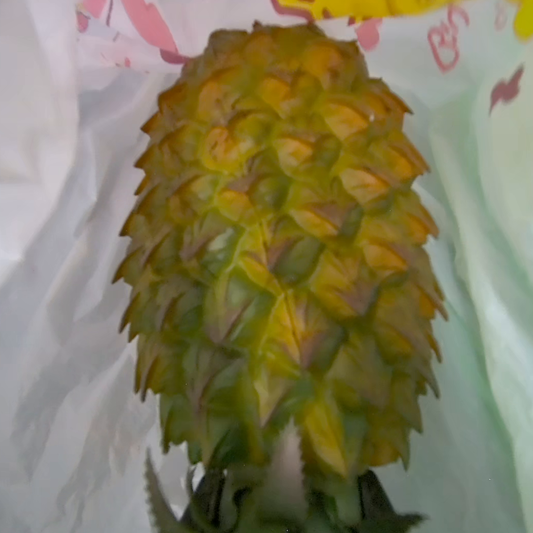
camera to the pineapple distance pls
7.5 centimetres from the camera.
Could you tell me the side and height adjustment to line the gripper up with the pineapple?
Roughly 0.3 centimetres left and 5.8 centimetres up.
